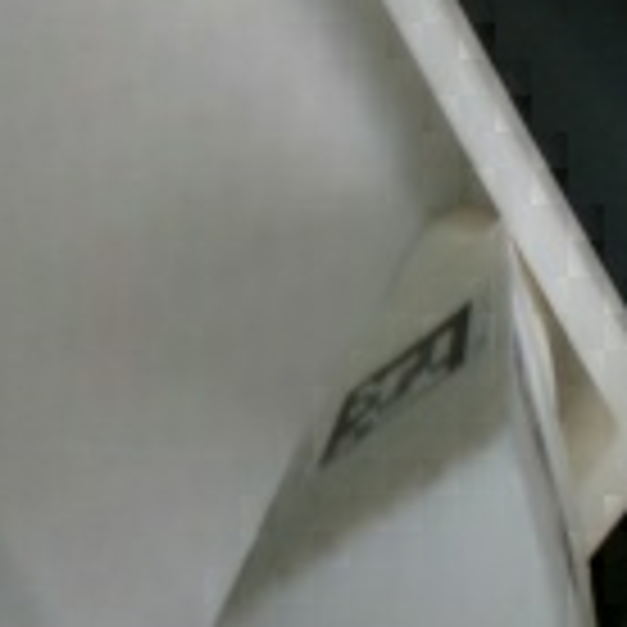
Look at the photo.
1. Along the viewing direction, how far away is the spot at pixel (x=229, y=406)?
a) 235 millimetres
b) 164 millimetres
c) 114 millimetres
b
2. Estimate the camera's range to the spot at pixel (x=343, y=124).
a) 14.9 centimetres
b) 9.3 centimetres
a
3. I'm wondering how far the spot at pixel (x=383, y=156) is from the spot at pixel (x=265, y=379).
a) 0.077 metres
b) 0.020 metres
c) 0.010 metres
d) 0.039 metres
d
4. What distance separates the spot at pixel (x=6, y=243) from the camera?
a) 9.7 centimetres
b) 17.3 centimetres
b
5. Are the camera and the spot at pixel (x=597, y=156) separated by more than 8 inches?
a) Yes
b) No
b
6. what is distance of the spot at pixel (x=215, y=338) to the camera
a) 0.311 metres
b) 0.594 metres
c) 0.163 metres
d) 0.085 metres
c
